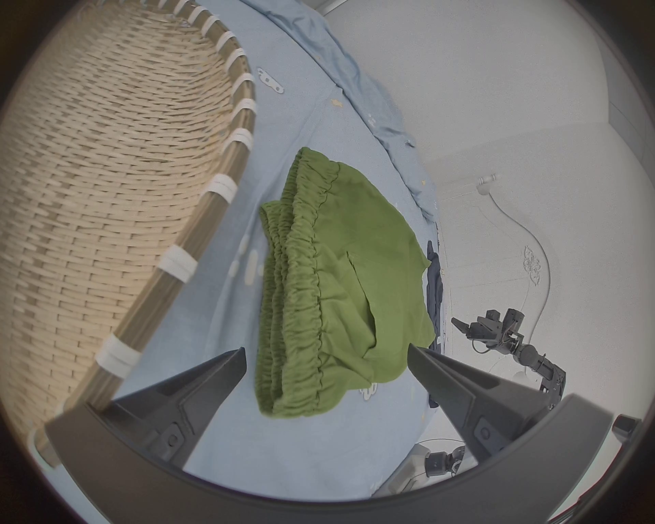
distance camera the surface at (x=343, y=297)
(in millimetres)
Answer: 136mm or so.
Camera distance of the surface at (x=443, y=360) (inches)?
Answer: Looks like 2.6in.
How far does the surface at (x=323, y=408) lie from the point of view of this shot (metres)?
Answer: 0.106m or so.
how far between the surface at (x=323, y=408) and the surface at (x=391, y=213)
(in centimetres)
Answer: 20.2cm
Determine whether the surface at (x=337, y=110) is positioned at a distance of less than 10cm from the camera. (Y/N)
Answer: N
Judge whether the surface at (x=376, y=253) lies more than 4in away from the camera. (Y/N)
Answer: Y
